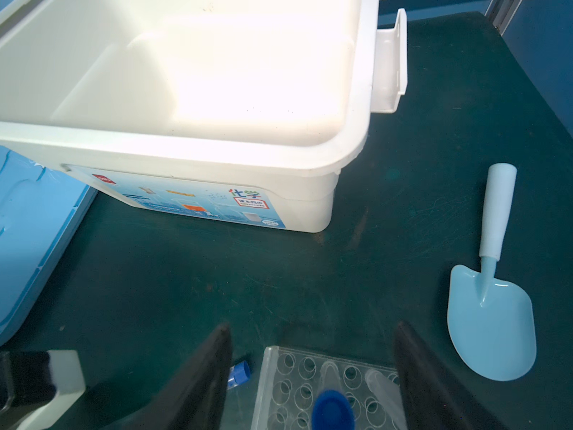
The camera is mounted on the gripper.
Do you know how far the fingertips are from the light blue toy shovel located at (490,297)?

23 cm.

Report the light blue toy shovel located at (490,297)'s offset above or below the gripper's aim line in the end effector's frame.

10 cm down.

